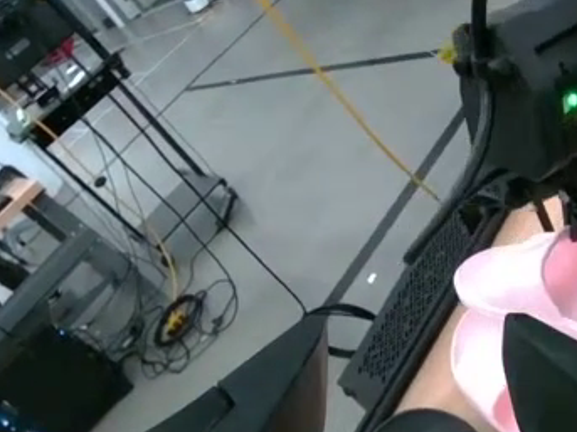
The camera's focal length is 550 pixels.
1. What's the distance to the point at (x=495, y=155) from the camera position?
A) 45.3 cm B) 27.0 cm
B)
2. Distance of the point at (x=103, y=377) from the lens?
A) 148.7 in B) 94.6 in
B)
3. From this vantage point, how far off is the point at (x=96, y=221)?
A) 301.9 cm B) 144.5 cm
A)
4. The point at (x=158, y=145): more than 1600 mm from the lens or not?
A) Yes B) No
A)
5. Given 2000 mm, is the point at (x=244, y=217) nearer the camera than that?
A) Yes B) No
B)
